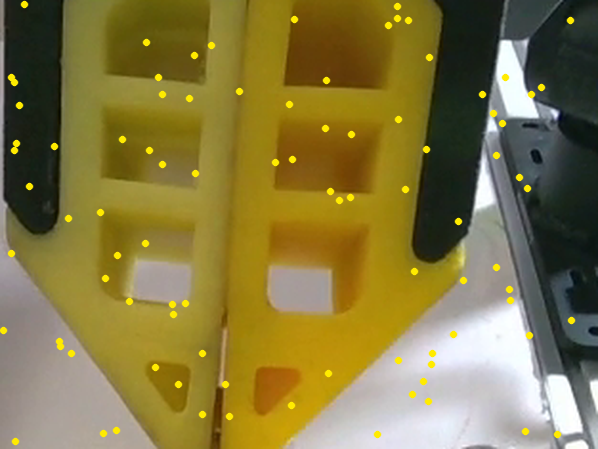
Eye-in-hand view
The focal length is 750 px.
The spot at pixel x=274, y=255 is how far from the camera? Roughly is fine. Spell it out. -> eight centimetres
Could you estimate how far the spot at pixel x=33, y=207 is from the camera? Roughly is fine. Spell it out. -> eight centimetres
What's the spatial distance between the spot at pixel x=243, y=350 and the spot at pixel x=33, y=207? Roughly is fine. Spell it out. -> three centimetres
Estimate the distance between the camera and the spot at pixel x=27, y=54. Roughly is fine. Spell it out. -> seven centimetres
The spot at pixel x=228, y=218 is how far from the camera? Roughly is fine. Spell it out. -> eight centimetres
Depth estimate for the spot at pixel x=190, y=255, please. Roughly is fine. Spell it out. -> eight centimetres
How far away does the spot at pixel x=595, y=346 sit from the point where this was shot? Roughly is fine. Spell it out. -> thirty-seven centimetres
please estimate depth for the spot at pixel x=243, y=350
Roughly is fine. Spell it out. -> eight centimetres
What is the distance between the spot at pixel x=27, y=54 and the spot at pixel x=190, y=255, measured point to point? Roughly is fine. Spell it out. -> three centimetres
